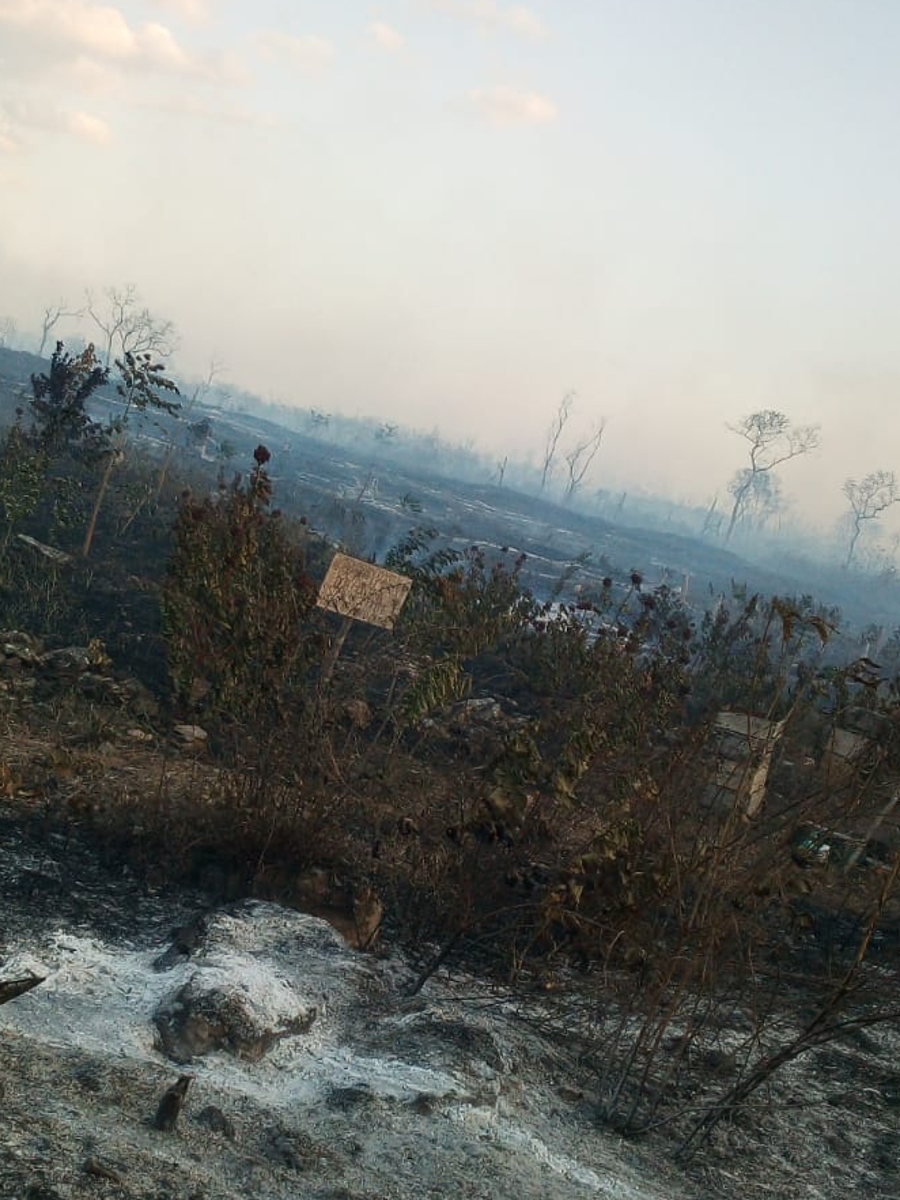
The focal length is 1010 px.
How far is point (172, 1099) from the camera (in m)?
2.77
